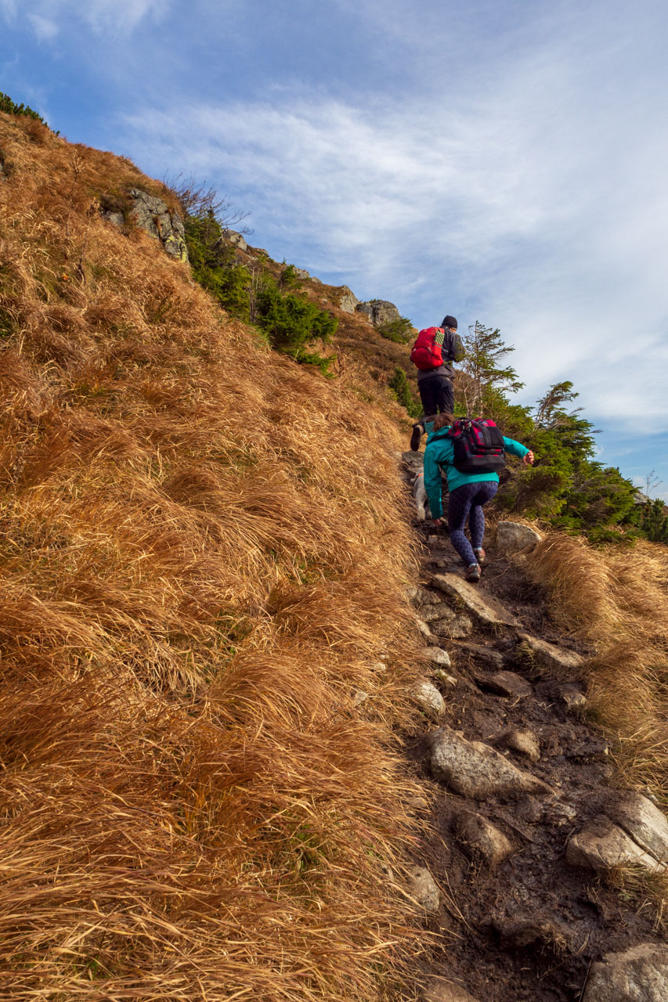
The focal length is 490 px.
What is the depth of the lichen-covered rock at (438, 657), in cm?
424.6
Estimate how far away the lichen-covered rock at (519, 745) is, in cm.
354.1
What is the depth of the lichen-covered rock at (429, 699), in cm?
365.8
